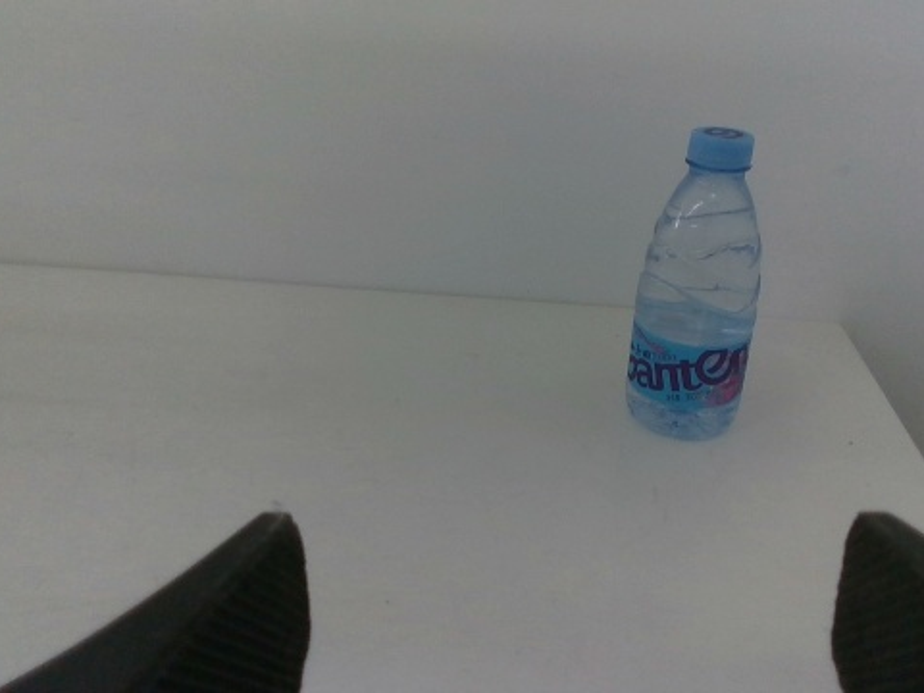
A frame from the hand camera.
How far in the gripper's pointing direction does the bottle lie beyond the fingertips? 32.8 centimetres.
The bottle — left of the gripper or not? Nope.
